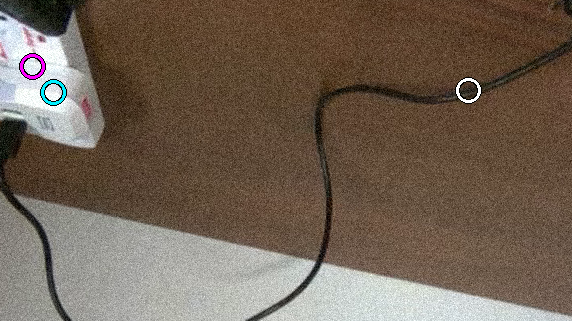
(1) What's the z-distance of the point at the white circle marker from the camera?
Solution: 34.2 centimetres
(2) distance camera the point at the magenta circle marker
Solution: 36.1 centimetres
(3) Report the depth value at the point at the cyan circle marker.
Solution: 35.7 centimetres
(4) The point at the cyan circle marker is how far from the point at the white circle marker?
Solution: 27.3 centimetres
